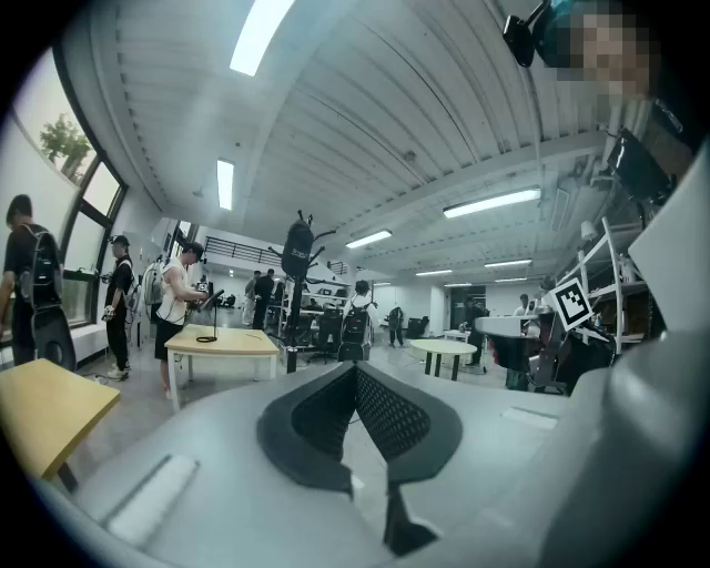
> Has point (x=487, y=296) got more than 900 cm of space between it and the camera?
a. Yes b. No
b.
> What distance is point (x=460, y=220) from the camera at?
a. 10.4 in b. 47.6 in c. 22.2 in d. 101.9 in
d.
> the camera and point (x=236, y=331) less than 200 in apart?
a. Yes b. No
a.
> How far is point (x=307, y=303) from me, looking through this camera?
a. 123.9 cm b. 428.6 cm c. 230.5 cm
b.
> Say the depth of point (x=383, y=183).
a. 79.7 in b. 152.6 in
a.
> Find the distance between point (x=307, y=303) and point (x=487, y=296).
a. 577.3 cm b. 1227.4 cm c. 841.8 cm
a.
